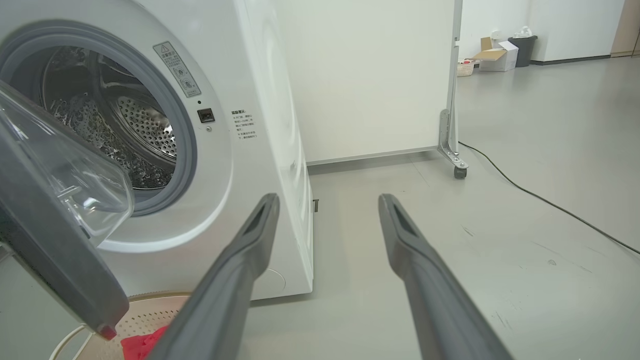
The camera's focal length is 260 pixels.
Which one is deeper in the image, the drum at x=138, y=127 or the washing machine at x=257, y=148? drum
